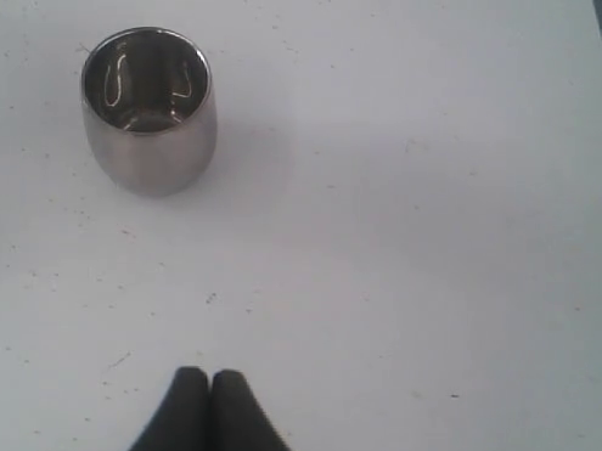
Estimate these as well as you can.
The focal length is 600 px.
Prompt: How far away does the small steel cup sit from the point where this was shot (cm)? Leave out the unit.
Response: 35.2

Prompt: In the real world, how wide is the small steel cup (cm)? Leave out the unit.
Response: 6.7

